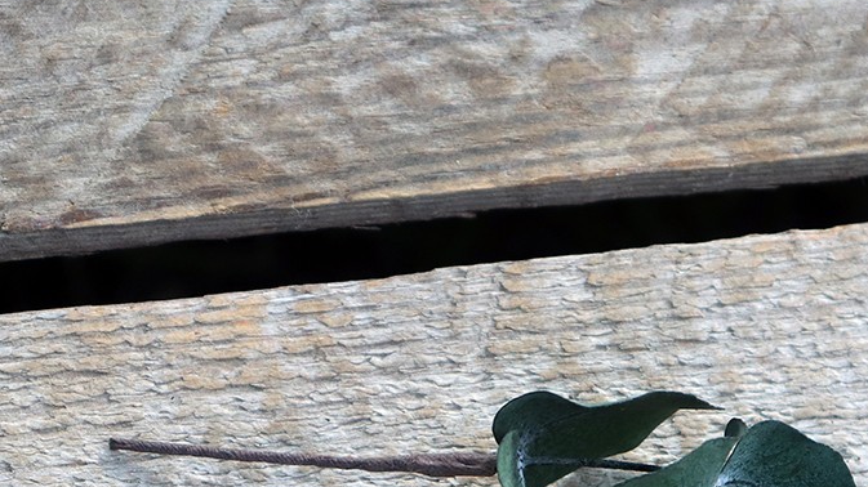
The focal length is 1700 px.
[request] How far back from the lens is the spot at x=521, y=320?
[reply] Approx. 0.283 meters
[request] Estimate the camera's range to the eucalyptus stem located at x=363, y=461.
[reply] Approx. 0.274 meters
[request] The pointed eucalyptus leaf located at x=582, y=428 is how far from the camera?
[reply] Approx. 0.262 meters
